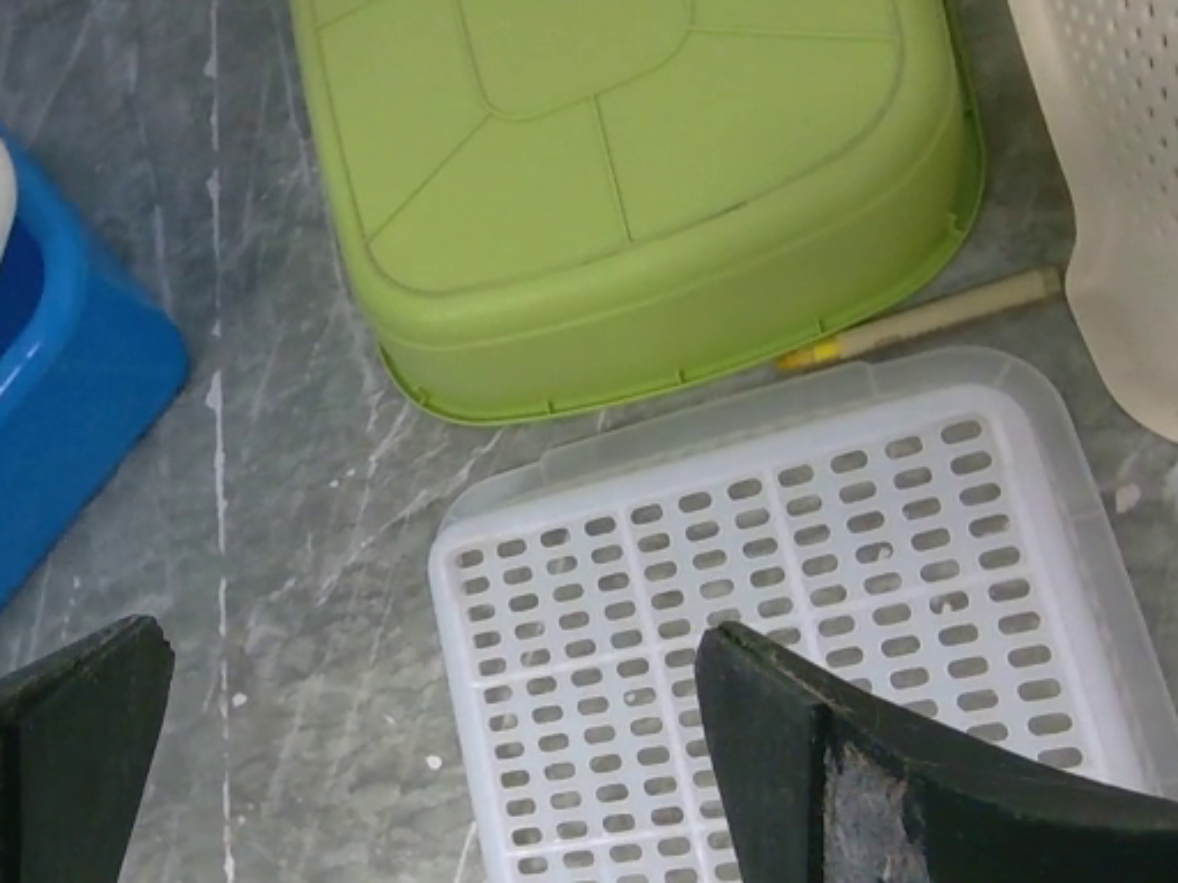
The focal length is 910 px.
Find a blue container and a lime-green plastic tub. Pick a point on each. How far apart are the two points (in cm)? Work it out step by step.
Blue container: at (77, 366), depth: about 40.5 cm
Lime-green plastic tub: at (610, 194), depth: about 33.5 cm
Offset across the image: about 23.4 cm
Depth offset = 40.5 - 33.5 = 7.0 cm
Distance = sqrt(offset across the image^2 + depth offset^2) = sqrt(23.4^2 + 7.0^2) = 24.4 cm
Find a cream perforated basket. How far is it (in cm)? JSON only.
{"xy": [1100, 40], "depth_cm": 28.4}
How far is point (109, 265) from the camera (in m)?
0.412
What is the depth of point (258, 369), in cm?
48.2
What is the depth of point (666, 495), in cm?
29.3
